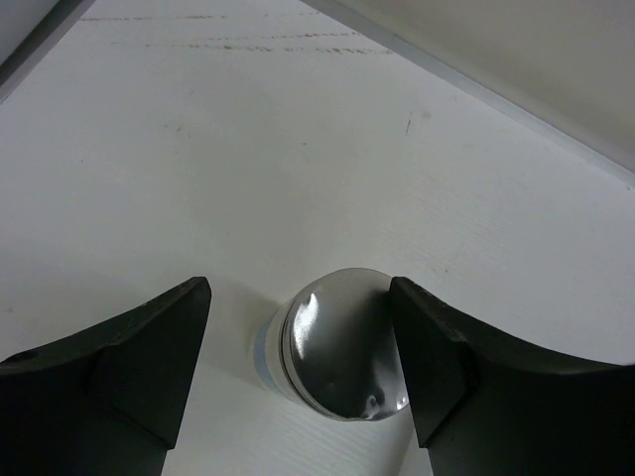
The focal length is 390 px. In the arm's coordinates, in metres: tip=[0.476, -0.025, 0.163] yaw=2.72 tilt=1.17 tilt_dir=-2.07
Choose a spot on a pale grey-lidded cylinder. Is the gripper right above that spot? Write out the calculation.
Pale grey-lidded cylinder: pixel (324, 352)
Going straight down, the gripper lands at: (298, 286)
Offset right in the image ≈ 0.010 m
Offset up in the image ≈ -0.024 m
Image right, in the arm's axes = (cos(yaw), sin(yaw)) = (cos(2.72), sin(2.72)) = (-0.912, 0.409)
Image up, in the arm's axes = (-sin(yaw), cos(yaw)) = (-0.409, -0.912)
Move = offset right × image right + offset up × image up = 0.010 × (-0.912, 0.409) + (-0.024) × (-0.409, -0.912) = (0.001, 0.026) m
New position = tip + move = (0.476, -0.025) + (0.001, 0.026) = (0.477, 0.001) m
Distance to move = √(0.001² + 0.026²) = 0.026 m
Lined up (within 0.02 m)? 0.026 ≥ 0.02, so no
